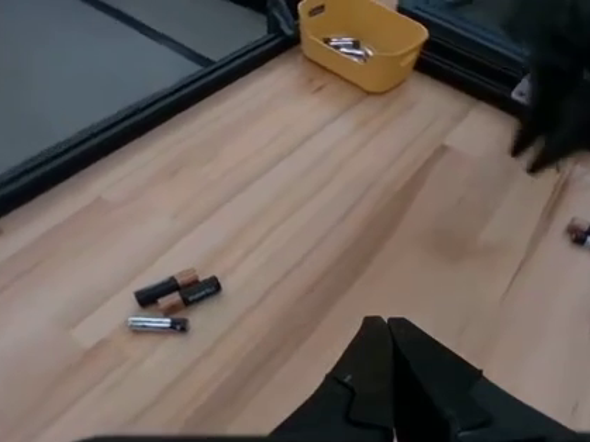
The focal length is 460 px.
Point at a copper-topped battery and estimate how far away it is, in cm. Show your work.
Position in the image: (183, 279)
Endpoints: (136, 300), (197, 274)
Size in the image = √((197 − 136)² + (300 − 274)²) = 66 px
True size ≈ 4.8 cm
Distance = focal length × true size / size in the image = 460 × 4.8 / 66 = 33.5 cm
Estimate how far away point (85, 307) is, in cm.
34.6
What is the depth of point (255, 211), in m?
0.426
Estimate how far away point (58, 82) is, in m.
1.801
